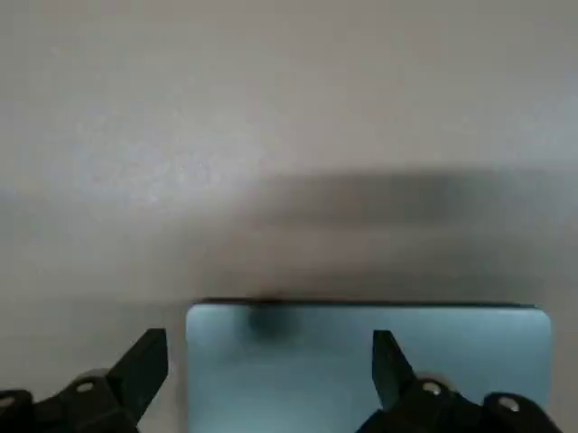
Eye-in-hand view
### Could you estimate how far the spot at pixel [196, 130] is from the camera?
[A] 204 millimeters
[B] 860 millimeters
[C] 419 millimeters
A

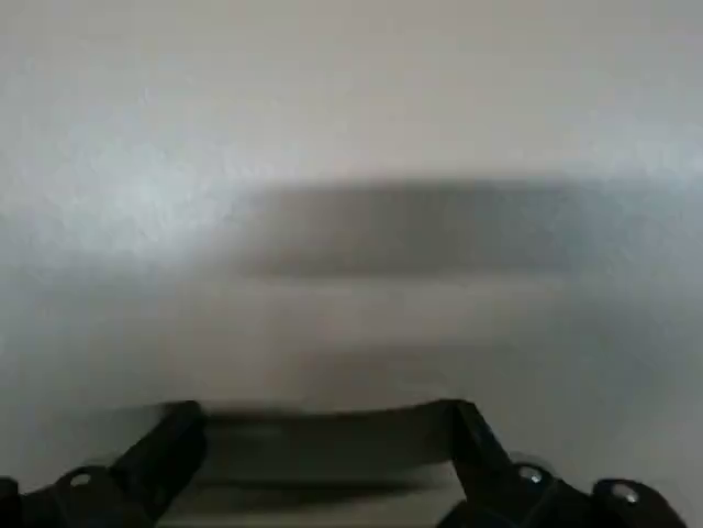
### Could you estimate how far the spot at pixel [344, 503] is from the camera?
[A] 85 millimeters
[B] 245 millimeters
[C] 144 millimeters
C

